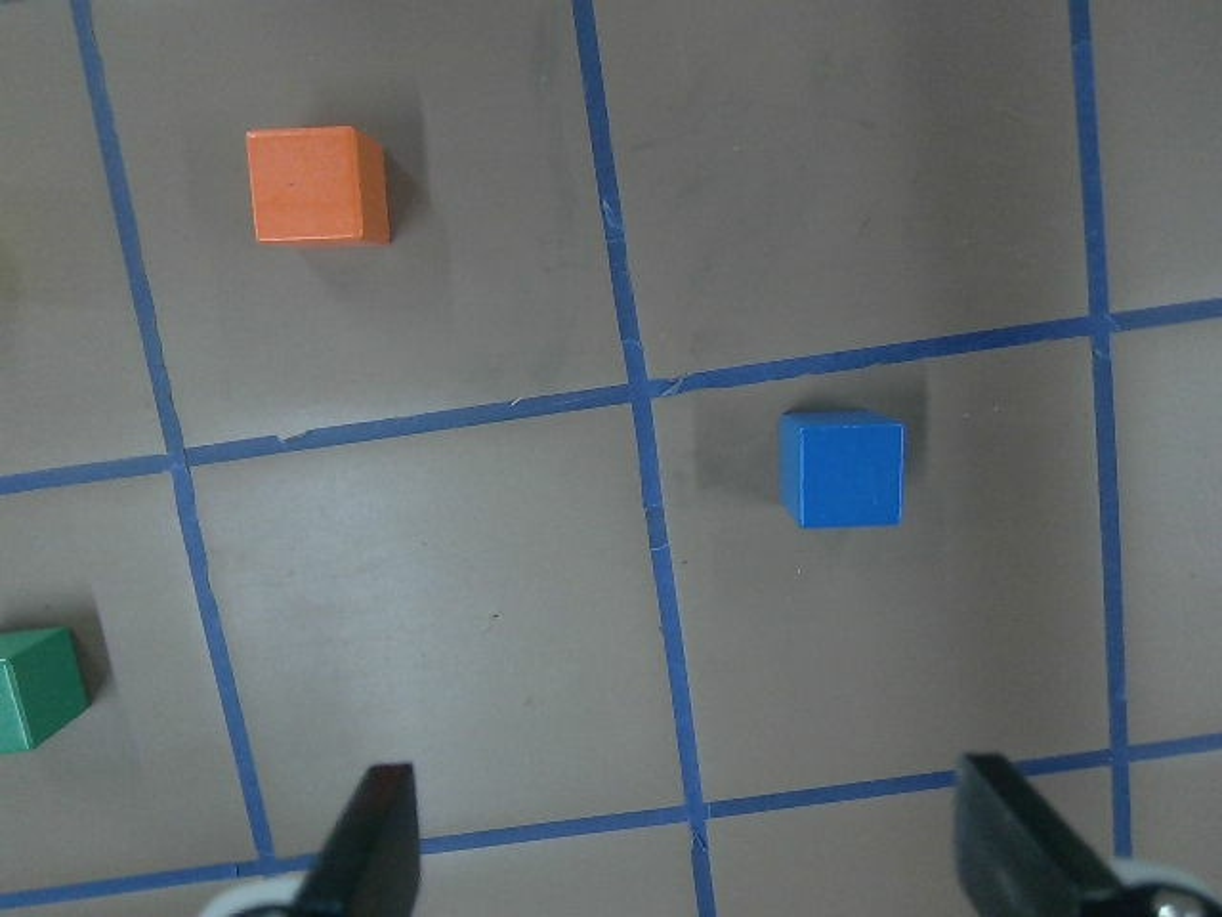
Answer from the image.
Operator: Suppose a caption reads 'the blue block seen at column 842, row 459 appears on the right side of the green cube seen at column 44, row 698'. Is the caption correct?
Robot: yes
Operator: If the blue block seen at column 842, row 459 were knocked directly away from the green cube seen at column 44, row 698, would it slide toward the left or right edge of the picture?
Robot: right
